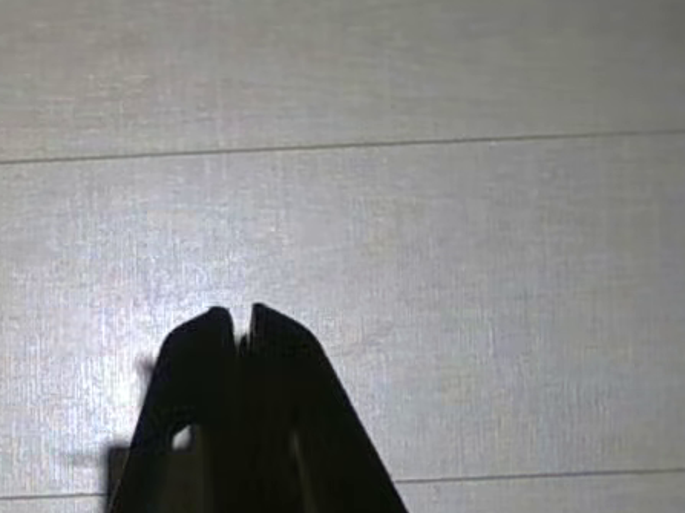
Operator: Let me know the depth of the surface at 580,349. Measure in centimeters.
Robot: 61.2
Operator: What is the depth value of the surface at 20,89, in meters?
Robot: 0.579
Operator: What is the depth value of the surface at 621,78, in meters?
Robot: 0.633
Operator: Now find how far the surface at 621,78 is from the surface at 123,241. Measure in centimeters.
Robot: 30.3
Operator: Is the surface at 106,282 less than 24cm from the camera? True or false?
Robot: false
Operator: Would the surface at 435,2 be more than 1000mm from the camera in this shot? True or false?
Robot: false
